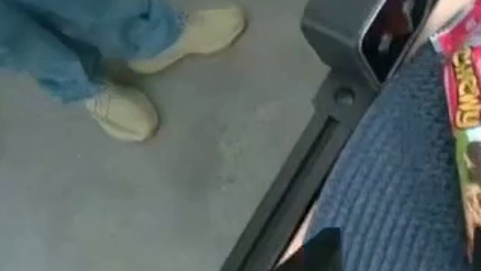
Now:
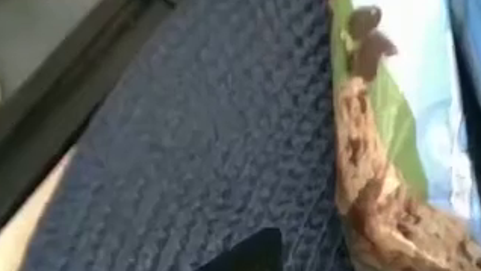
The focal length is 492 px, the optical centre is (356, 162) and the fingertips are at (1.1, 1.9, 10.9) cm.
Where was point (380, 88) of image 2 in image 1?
out of view
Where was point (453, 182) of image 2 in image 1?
out of view
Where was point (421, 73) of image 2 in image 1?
out of view
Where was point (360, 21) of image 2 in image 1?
[474, 151]
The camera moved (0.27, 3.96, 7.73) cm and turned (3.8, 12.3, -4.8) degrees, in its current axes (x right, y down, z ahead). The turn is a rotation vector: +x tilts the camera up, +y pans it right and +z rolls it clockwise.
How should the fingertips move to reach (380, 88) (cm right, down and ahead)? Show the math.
Same point in image 1: out of view, so can't triangulate
Depth ≈ 10.3 cm
Right of the camera = (x - centre x) × depth / focal length = (380 - 356) × 10.3 / 492 = 0.5 cm
Down from the camera = (y - centre y) × depth / focal length = (88 - 162) × 10.3 / 492 = -1.5 cm
Offset = (right, down, depth) - fingertips = (0.5, -1.5, 10.3) - (1.1, 1.9, 10.9) = (-0.6, -3.4, -0.6) cm
Would the fingertips close on that exact spot? no
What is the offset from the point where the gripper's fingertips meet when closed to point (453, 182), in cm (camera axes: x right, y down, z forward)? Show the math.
Same point in image 1: out of view, so can't triangulate
Depth ≈ 10.2 cm
Right of the camera = (x - centre x) × depth / focal length = (453 - 356) × 10.2 / 492 = 2.0 cm
Down from the camera = (y - centre y) × depth / focal length = (182 - 162) × 10.2 / 492 = 0.4 cm
Offset = (right, down, depth) - fingertips = (2.0, 0.4, 10.2) - (1.1, 1.9, 10.9) = (0.9, -1.5, -0.7) cm
Would the fingertips close on that exact spot? maybe
